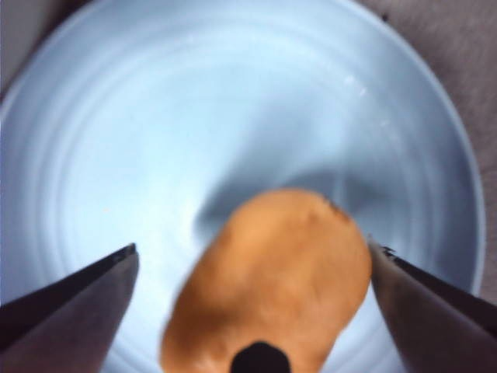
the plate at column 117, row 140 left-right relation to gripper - left
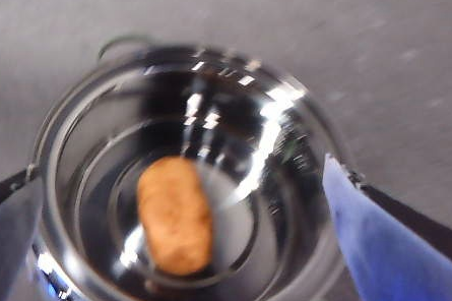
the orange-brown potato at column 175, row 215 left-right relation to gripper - left
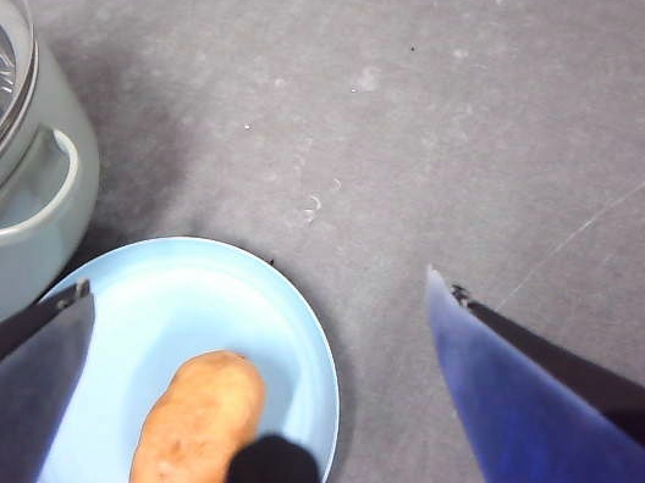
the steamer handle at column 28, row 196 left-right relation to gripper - left
